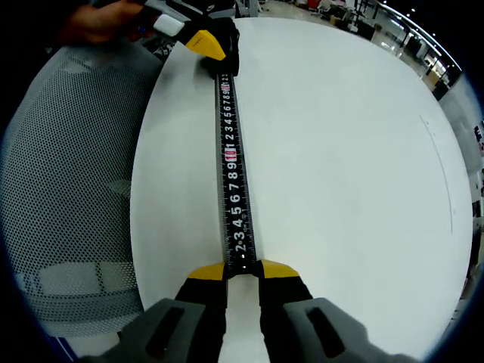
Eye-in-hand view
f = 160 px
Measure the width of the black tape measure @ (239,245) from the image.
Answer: Around 0.022 m, I'd say.
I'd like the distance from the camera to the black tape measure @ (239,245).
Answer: The black tape measure @ (239,245) sits about 0.113 m away.
